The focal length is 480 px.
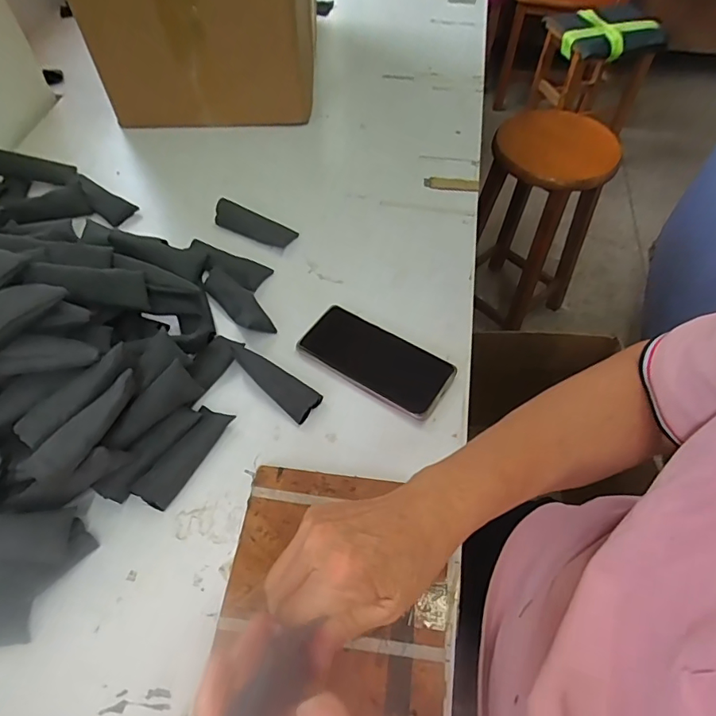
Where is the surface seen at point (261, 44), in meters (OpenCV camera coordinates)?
(-0.135, -0.430, 0.704)

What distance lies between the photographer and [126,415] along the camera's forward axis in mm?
411

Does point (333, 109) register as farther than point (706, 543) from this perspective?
Yes

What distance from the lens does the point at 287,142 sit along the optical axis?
765 millimetres

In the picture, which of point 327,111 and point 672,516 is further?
point 327,111

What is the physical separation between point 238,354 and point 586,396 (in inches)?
12.95

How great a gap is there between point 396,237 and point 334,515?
0.44 m

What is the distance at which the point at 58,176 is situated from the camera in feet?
2.29

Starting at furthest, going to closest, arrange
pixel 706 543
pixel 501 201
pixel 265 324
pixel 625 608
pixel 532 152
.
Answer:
1. pixel 501 201
2. pixel 532 152
3. pixel 265 324
4. pixel 625 608
5. pixel 706 543

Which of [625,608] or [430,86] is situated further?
[430,86]

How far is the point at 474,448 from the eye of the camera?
1.014 ft

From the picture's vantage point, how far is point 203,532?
41.5 cm

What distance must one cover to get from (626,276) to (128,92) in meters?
1.62

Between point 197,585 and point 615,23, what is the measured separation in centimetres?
194.8

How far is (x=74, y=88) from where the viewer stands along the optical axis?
84.9cm

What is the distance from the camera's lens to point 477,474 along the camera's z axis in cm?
28.0

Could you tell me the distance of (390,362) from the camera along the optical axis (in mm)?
509

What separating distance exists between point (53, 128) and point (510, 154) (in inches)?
34.44

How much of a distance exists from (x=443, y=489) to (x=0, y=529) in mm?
341

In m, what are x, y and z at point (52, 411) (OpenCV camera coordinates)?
(-0.246, 0.045, 0.381)

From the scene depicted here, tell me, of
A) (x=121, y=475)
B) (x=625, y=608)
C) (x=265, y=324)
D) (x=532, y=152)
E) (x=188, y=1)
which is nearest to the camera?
(x=625, y=608)

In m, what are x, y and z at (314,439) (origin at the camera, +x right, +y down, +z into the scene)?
(-0.044, 0.084, 0.469)

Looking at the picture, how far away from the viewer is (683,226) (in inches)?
60.99
